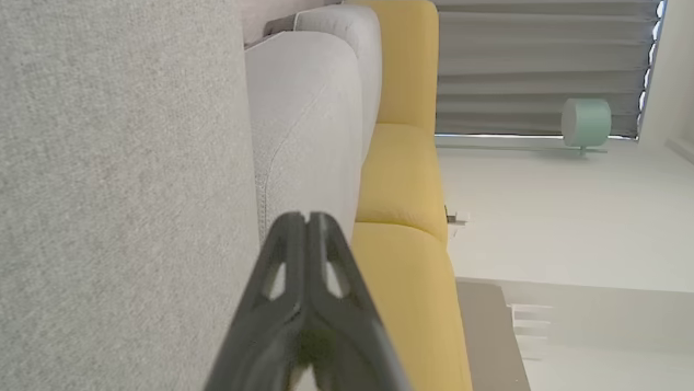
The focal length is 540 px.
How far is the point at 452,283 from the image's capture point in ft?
5.26

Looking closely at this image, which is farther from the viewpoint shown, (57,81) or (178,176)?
(178,176)

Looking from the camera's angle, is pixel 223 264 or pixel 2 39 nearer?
pixel 2 39

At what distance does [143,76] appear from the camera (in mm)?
218

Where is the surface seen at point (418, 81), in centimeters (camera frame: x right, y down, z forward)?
(38.2, -62.0, 293.1)

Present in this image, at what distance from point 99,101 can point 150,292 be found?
0.287 ft

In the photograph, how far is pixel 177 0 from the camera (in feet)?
0.82

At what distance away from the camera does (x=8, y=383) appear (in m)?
0.14

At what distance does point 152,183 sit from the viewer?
0.23 meters

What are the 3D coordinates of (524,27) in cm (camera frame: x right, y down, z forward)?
(114.5, -109.0, 354.0)

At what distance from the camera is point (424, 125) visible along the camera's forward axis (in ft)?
9.62

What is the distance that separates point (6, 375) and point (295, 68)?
0.93m

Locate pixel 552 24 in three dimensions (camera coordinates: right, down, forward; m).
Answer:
(1.311, -1.102, 3.519)

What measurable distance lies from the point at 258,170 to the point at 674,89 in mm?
3761

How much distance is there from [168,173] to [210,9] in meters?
0.12

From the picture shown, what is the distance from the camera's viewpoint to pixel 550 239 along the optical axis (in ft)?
7.88

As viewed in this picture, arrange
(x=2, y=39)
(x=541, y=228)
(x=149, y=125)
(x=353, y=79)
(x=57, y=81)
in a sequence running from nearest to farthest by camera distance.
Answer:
(x=2, y=39), (x=57, y=81), (x=149, y=125), (x=353, y=79), (x=541, y=228)

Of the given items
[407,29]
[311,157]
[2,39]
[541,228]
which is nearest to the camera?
[2,39]

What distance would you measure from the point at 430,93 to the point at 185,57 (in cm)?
280.8

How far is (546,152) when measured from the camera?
350.8 cm

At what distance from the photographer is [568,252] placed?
2.29 m

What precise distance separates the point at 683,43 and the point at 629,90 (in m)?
0.40

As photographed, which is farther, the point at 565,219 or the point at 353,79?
the point at 565,219
